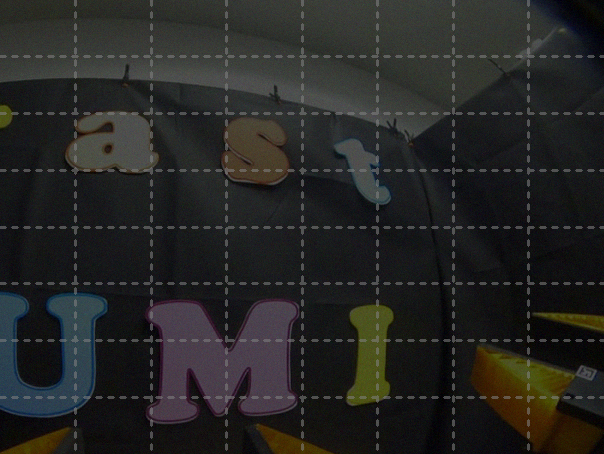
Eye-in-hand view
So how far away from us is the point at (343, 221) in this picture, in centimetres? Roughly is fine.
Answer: 103 cm.
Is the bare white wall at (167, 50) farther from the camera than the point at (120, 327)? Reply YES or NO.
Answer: YES.
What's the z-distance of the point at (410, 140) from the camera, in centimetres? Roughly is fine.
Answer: 157 cm.
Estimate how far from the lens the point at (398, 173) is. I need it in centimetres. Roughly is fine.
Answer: 135 cm.
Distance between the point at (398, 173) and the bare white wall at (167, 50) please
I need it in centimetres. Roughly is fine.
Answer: 155 cm.
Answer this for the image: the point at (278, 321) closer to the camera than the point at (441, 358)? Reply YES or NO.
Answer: YES.
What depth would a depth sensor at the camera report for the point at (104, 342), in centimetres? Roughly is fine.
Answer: 57 cm.
